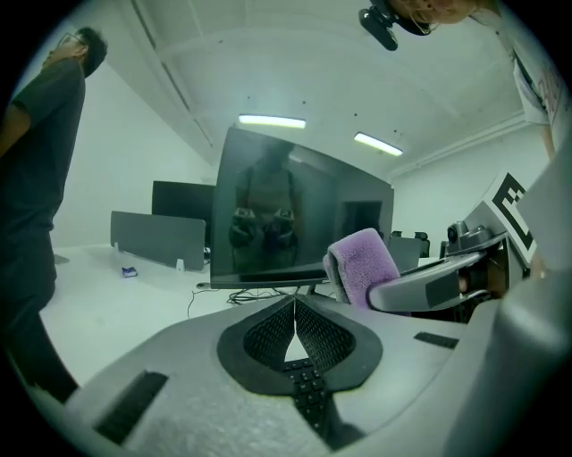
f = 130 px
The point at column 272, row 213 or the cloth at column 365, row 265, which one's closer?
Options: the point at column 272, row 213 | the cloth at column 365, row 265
the cloth at column 365, row 265
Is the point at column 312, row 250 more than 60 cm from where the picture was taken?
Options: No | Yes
No
